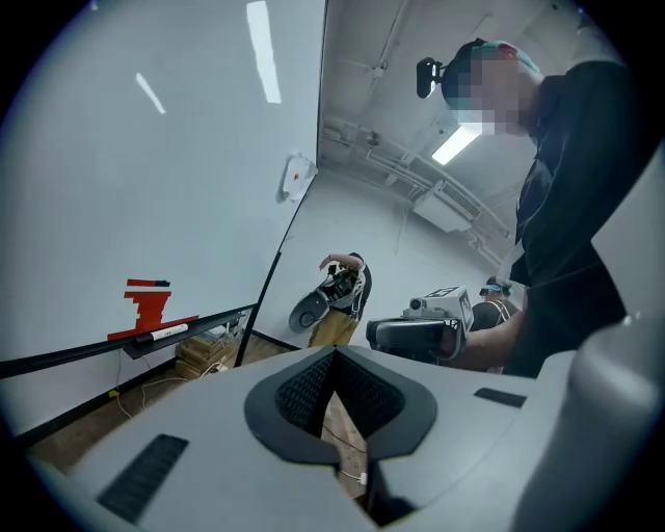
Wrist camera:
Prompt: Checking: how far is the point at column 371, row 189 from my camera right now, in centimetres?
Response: 255.5

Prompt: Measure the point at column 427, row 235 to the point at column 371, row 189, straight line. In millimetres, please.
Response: 1335

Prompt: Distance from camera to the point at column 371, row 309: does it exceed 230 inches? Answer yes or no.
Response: No

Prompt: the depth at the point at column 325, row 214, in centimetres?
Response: 241.9

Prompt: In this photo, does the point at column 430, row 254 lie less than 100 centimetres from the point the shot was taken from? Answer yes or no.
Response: No

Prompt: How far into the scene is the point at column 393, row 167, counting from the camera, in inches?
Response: 82.4

